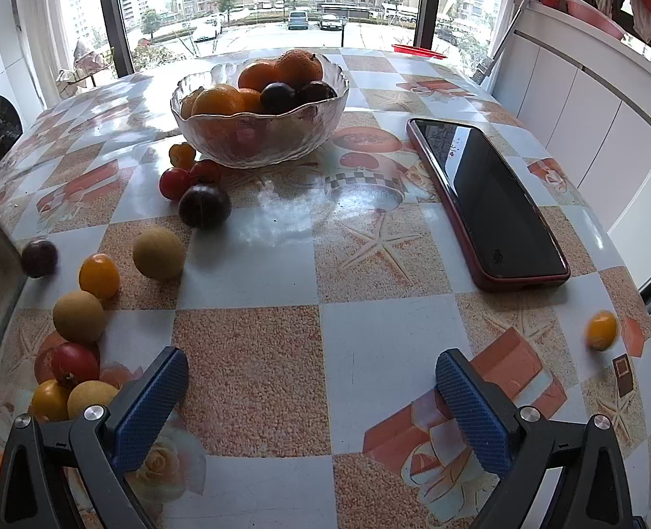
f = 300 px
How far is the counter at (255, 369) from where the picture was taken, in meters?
0.111 meters
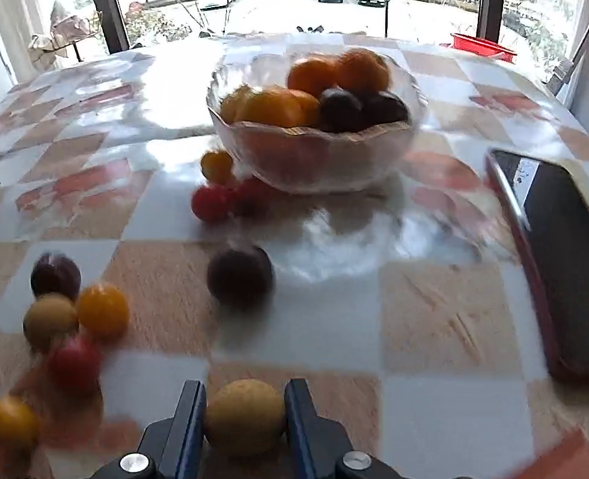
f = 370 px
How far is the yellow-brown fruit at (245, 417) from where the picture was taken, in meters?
0.094 meters
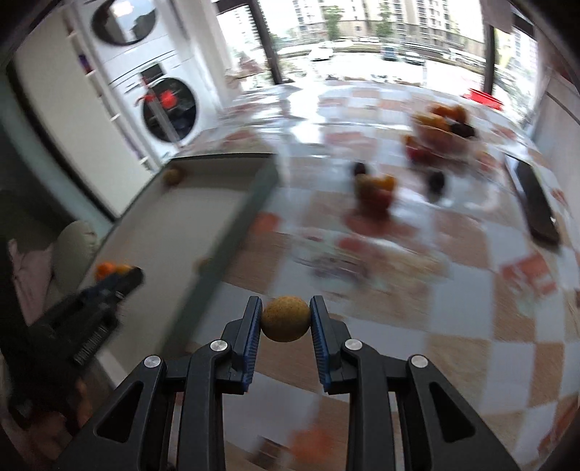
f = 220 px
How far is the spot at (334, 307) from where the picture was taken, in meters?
0.165 meters
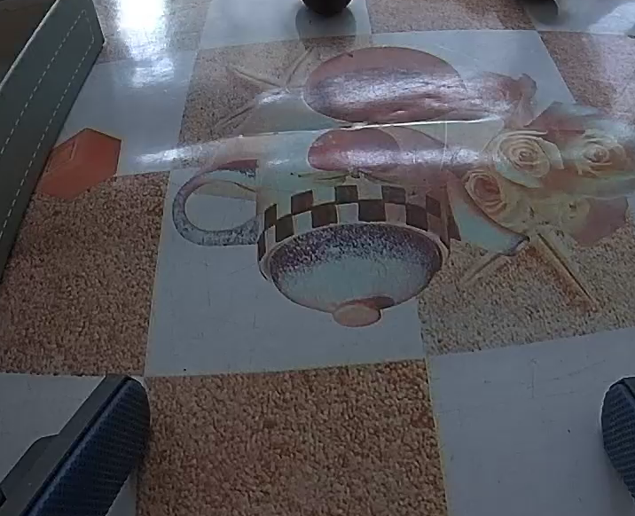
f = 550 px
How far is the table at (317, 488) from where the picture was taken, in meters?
0.106 meters
